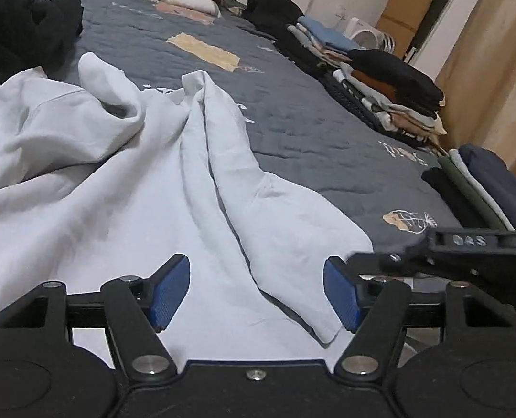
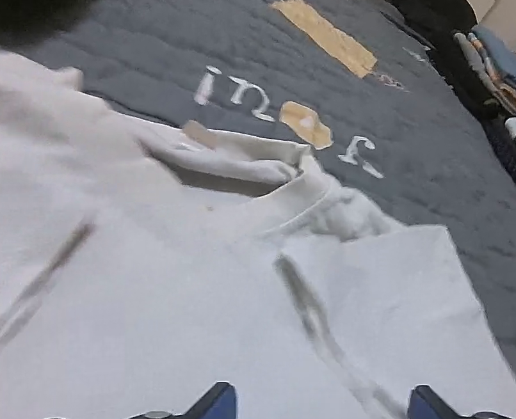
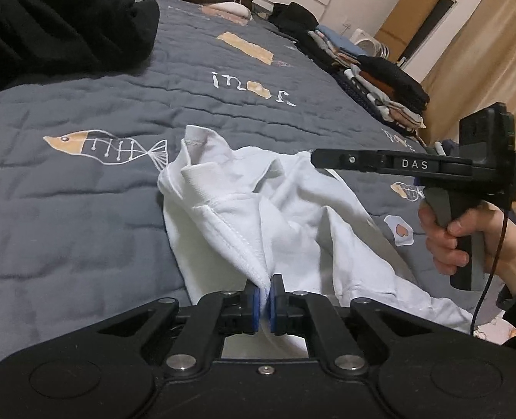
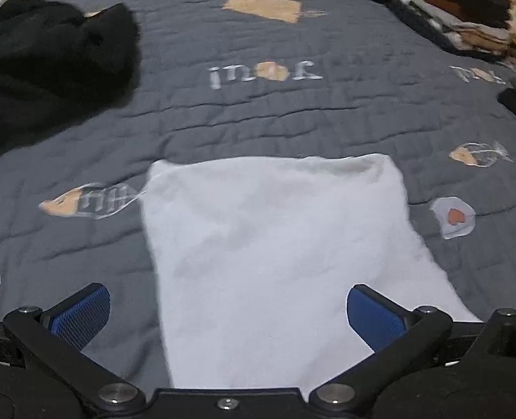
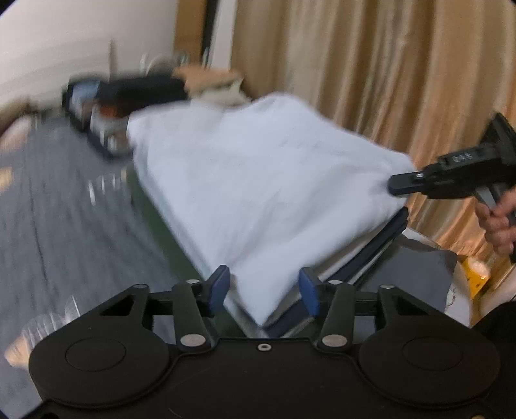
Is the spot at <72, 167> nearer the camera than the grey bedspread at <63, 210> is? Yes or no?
no
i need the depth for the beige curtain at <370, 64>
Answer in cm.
77.6 cm
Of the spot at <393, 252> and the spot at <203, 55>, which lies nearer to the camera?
the spot at <393, 252>
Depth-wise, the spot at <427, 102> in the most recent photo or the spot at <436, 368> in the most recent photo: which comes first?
the spot at <436, 368> in the most recent photo
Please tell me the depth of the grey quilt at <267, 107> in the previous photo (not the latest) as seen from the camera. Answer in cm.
54.5 cm
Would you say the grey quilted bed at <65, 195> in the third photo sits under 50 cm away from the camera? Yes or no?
yes
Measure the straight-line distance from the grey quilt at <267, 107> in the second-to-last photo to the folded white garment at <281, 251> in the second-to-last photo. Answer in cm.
28.5 cm
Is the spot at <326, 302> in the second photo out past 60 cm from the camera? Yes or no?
no
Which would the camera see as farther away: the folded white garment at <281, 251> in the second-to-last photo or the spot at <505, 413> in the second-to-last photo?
the folded white garment at <281, 251> in the second-to-last photo
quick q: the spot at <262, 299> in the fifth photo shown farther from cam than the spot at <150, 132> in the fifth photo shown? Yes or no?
no
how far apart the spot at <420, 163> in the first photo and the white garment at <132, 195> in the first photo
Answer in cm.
75.8 cm
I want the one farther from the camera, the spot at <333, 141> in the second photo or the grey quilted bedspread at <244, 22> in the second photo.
the grey quilted bedspread at <244, 22> in the second photo
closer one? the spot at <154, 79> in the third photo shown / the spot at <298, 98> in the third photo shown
the spot at <154, 79> in the third photo shown
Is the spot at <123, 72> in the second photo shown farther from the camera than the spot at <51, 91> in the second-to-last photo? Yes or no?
no
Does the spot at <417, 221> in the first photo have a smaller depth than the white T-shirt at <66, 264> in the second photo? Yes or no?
no
